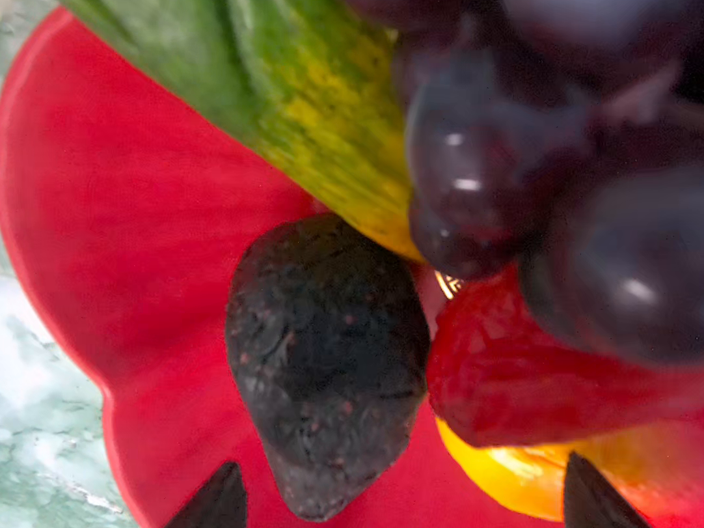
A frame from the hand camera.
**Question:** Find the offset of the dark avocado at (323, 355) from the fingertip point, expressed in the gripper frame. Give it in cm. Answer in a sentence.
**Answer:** The hand-frame displacement from the fingertips to the dark avocado at (323, 355) is 1.5 centimeters to the left, 2.4 centimeters up and 1.1 centimeters forward.

